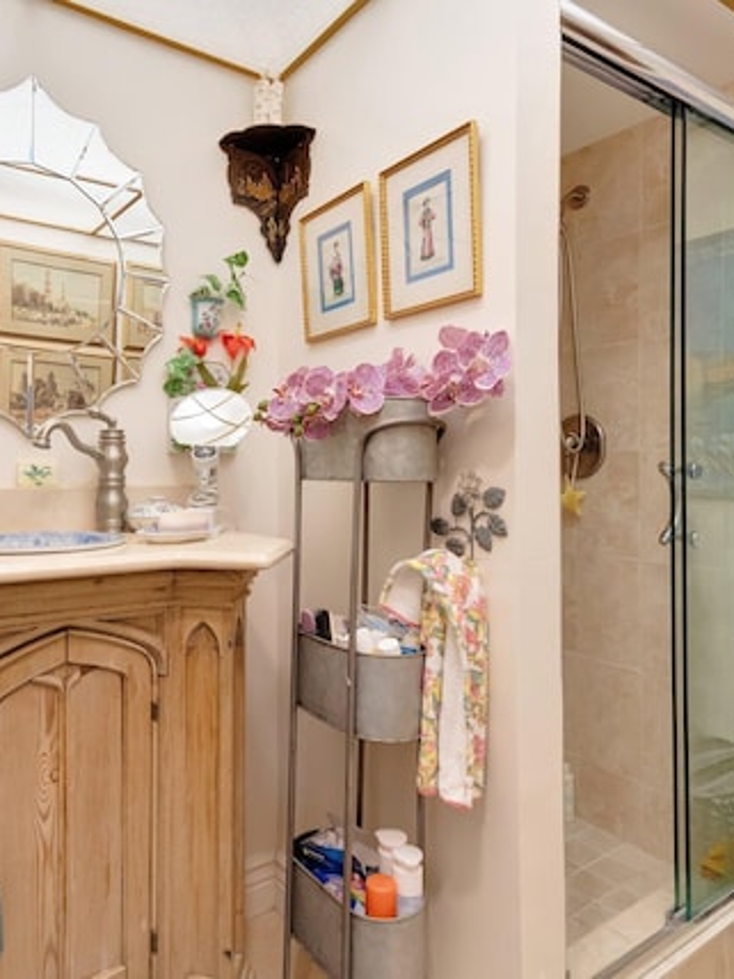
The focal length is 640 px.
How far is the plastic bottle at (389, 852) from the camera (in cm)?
124.1
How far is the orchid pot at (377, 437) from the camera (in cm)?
118.8
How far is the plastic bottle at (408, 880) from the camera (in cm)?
120.1
